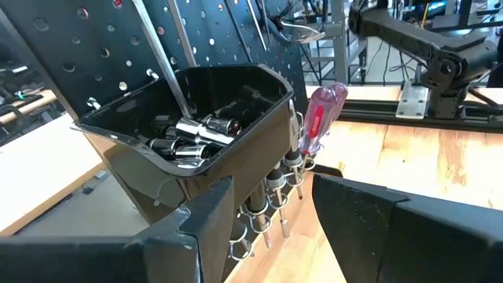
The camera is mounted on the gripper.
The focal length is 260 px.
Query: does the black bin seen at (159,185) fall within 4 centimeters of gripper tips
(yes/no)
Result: No
